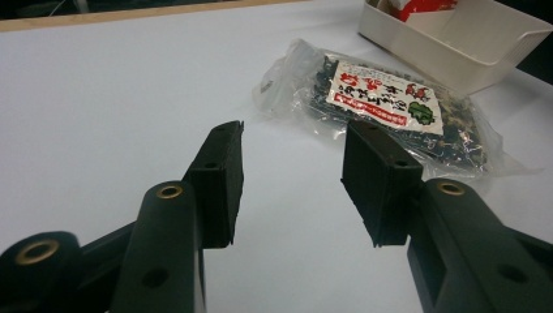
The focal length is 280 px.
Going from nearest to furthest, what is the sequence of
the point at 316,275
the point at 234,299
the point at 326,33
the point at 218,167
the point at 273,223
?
the point at 218,167
the point at 234,299
the point at 316,275
the point at 273,223
the point at 326,33

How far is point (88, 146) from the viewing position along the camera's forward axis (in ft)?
0.743

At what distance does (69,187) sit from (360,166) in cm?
20.4

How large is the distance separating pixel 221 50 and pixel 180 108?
0.132m

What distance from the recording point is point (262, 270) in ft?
0.600

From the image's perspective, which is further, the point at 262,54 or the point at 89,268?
the point at 262,54

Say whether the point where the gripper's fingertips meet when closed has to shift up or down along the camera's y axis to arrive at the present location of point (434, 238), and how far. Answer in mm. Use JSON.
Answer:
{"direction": "down", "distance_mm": 24}

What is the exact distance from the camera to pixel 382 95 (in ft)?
1.028

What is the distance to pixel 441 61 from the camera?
0.384 m

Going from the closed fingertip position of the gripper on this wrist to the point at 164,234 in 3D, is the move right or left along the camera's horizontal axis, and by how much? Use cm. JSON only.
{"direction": "left", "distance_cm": 2.9}

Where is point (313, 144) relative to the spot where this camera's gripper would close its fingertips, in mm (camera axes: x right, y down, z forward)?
(31, -8, 168)

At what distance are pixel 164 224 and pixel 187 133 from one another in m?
0.202

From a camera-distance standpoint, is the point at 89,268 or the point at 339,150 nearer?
the point at 89,268

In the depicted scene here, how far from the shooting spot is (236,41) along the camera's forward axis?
1.292 ft

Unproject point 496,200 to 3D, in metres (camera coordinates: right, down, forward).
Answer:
(0.209, 0.041, 0.267)

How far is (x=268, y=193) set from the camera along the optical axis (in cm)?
22.6

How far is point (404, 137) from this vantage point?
28.1 centimetres

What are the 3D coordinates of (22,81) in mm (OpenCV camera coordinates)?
(-239, -71, 265)

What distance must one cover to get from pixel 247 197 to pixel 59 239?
16.0cm

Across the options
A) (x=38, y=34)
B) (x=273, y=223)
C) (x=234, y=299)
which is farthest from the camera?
(x=38, y=34)

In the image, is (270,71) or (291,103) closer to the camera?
(291,103)

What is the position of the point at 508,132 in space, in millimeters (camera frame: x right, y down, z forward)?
(292, -31, 354)

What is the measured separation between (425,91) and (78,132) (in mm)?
361

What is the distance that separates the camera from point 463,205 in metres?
0.067

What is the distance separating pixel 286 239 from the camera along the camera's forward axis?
201 mm

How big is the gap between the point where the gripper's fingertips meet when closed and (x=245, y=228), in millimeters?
112

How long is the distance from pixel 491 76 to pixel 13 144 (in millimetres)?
526
